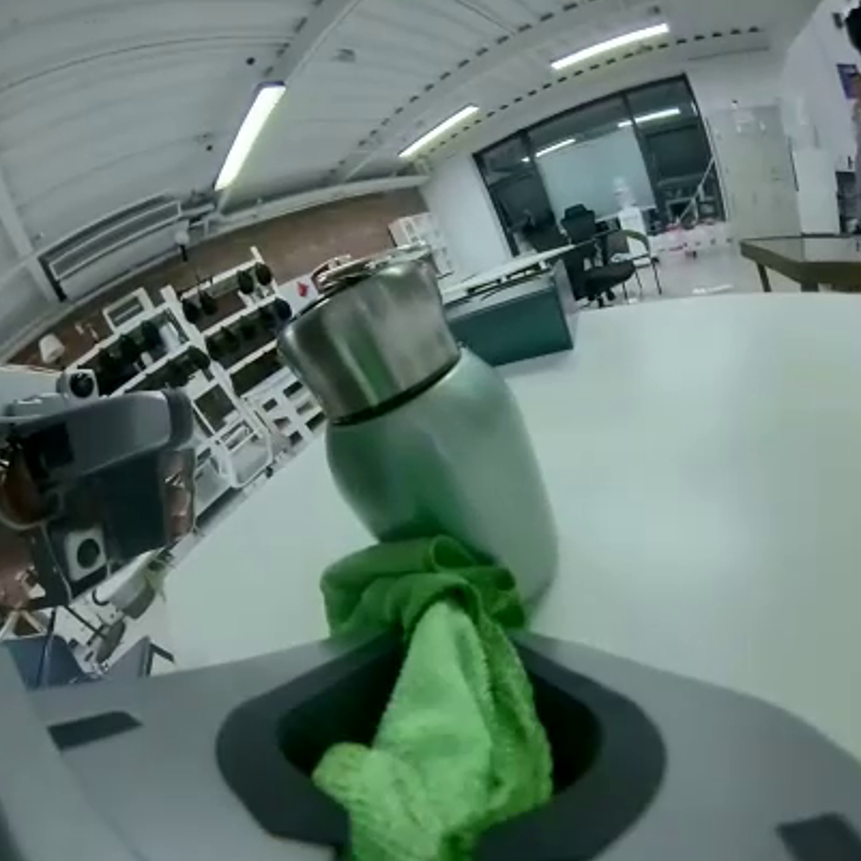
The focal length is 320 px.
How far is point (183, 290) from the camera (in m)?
2.264
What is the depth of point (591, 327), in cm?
36.6
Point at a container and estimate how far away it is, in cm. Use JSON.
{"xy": [434, 445], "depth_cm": 9.2}
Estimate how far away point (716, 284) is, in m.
2.272
